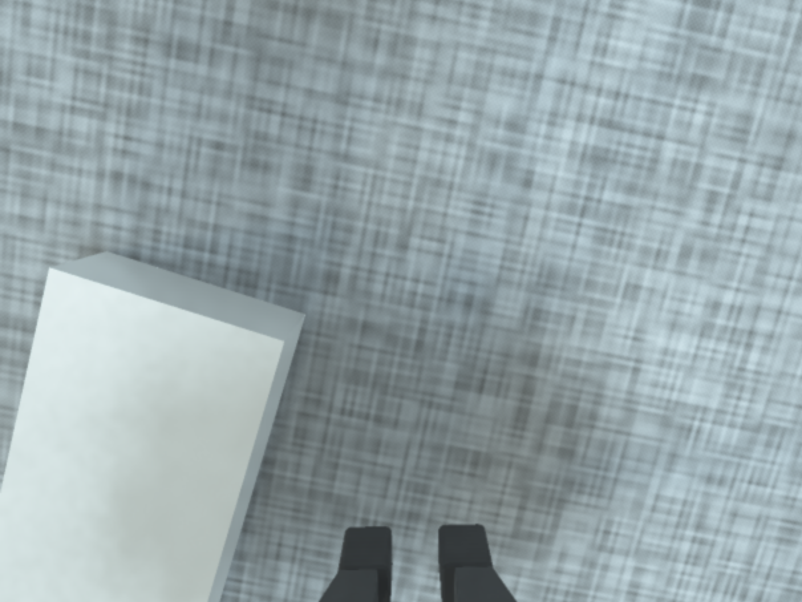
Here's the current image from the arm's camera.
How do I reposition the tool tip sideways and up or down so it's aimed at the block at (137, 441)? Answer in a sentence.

The planar move that aligns the end effector with the block at (137, 441) is 5.5 centimetres left and 2.4 centimetres up.

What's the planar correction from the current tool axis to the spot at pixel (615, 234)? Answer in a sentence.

The gripper is lined up with the spot at pixel (615, 234) once it moves 4.4 centimetres right and 6.3 centimetres up.

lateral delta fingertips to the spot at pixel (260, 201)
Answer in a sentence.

Measured left/right from the fingertips, the spot at pixel (260, 201) sits 3.3 centimetres left.

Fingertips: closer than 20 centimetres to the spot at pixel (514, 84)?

yes

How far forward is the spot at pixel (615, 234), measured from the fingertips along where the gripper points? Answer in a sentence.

Looking down the gripper's axis, the fingertips are behind the spot at pixel (615, 234) by 1.9 centimetres.

